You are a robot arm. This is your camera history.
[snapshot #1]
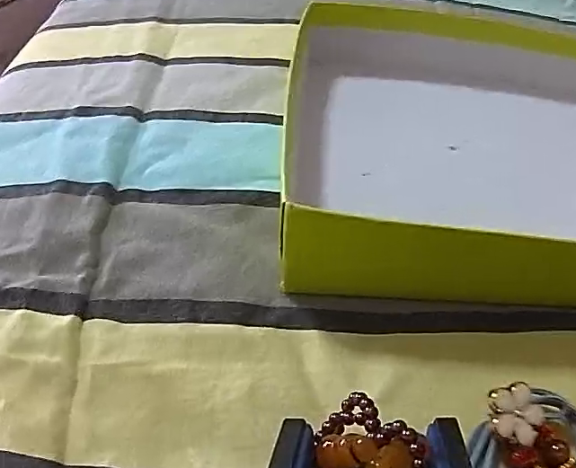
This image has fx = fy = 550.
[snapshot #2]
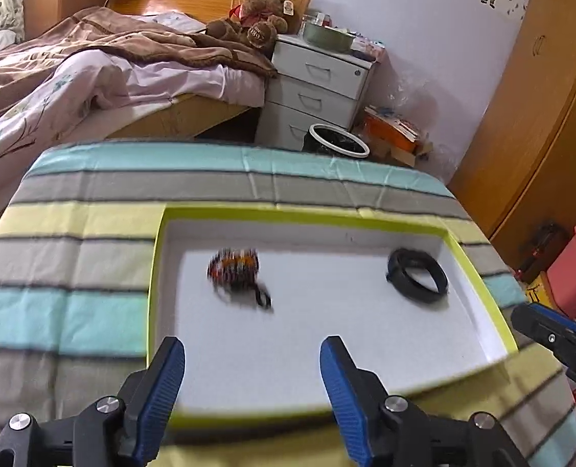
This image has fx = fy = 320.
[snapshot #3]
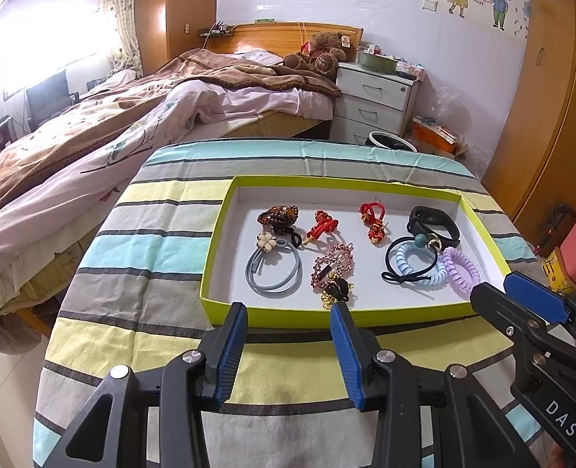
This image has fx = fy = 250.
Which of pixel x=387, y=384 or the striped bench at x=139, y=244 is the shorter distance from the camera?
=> Of pixel x=387, y=384 and the striped bench at x=139, y=244, the one in front from the camera's view is pixel x=387, y=384.
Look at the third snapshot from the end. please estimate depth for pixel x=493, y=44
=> The range from the camera to pixel x=493, y=44 is 9.9 inches.
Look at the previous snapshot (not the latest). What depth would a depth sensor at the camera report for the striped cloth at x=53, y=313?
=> Relative to the camera, the striped cloth at x=53, y=313 sits at a depth of 6.1 inches.
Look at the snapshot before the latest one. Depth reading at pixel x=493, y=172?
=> Pixel x=493, y=172 lies at roughly 40.2 inches from the camera.
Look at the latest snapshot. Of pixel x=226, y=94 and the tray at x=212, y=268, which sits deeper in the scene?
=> Between pixel x=226, y=94 and the tray at x=212, y=268, the more distant from the lens is pixel x=226, y=94.
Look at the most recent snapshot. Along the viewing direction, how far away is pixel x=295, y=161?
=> Pixel x=295, y=161 has a depth from the camera of 13.4 inches.
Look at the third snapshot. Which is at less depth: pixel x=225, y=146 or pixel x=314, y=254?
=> Between pixel x=225, y=146 and pixel x=314, y=254, the one closer to the camera is pixel x=314, y=254.
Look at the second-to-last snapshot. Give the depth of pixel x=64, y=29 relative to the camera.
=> From where the picture was taken, pixel x=64, y=29 is about 48.3 inches away.
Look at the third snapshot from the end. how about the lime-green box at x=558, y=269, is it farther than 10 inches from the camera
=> Nope.
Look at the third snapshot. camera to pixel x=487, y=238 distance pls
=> Looking through the camera, pixel x=487, y=238 is about 8.3 inches away.
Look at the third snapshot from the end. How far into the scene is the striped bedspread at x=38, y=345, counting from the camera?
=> The z-distance from the camera to the striped bedspread at x=38, y=345 is 5.7 inches.
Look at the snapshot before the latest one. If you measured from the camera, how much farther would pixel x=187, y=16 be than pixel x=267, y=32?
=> Seen from the camera, pixel x=187, y=16 lies further off than pixel x=267, y=32 by about 15.3 inches.
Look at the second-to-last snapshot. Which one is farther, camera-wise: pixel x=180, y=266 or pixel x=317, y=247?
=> Seen from the camera, of pixel x=180, y=266 and pixel x=317, y=247 the further one is pixel x=317, y=247.
